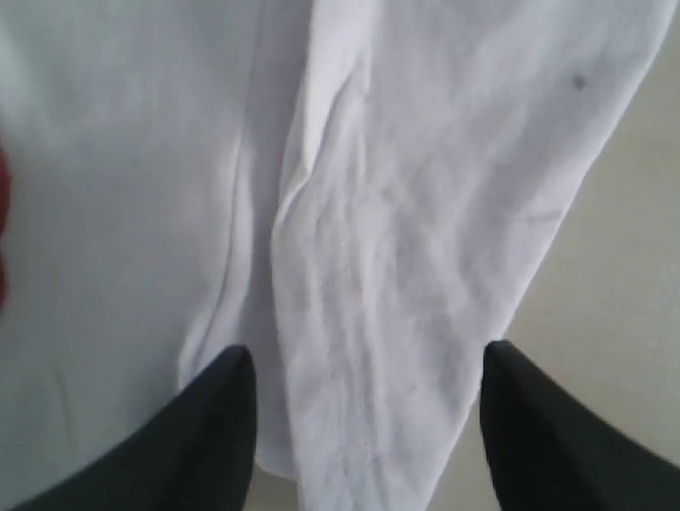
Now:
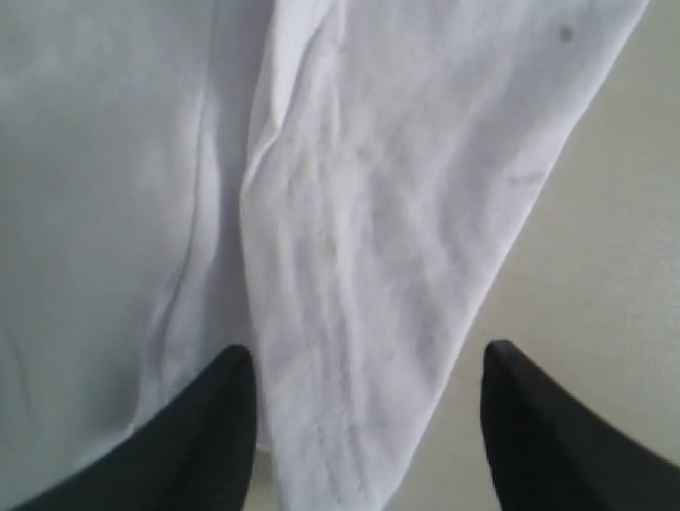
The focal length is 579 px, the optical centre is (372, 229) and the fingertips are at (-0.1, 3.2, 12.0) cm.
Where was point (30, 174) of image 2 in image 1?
[79, 213]
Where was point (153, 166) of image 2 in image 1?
[192, 208]
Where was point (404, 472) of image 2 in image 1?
[427, 503]
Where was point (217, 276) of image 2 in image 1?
[249, 309]
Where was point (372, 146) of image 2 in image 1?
[396, 187]
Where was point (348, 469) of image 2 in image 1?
[372, 499]
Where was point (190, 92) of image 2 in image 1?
[227, 140]
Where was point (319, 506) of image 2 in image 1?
out of view
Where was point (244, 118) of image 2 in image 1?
[277, 163]
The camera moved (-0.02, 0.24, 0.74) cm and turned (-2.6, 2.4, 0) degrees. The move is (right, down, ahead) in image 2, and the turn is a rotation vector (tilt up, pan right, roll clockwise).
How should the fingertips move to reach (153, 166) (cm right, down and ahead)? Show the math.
In image 1: (192, 208)
Lens distortion: small
With the camera's turn undone = (192, 208) rotated by (2.6, -2.4, 0) degrees = (165, 181)
Shift in y = 181 − 166 = 15 px
Pixels from centre = 181 − 229 = -48 px
Depth = (focal length × move down − pixels from centre × move ahead) ÷ shift = (579 × 0.24 − (-48) × 0.74) ÷ 15 = (138.96 − (-35.52)) ÷ 15 = 174.48 ÷ 15 = 11.6 cm
Right of the camera = (x − centre x) × depth ÷ focal length = (153 − 372) × 11.6 ÷ 579 = -4.4 cm
Down from the camera = (y − centre y) × depth ÷ focal length = (166 − 229) × 11.6 ÷ 579 = -1.3 cm
Offset = (right, down, depth) − fingertips = (-4.4, -1.3, 11.6) − (-0.1, 3.2, 12.0) = (-4.3, -4.5, -0.4) cm
Between the fingers? no
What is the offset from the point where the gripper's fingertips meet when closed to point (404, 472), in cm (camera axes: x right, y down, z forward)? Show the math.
In image 1: (427, 503)
Lens distortion: small
With the camera's turn undone = (427, 503) rotated by (2.6, -2.4, 0) degrees = (402, 471)
Shift in x = 402 − 404 = -2 px, too small to triangulate
Depth by eye ≈ 15.5 cm
Right of the camera = (x − centre x) × depth ÷ focal length = (404 − 372) × 15.5 ÷ 579 = 0.9 cm
Down from the camera = (y − centre y) × depth ÷ focal length = (472 − 229) × 15.5 ÷ 579 = 6.5 cm
Offset = (right, down, depth) − fingertips = (0.9, 6.5, 15.5) − (-0.1, 3.2, 12.0) = (1.0, 3.3, 3.5) cm
Between the fingers? no
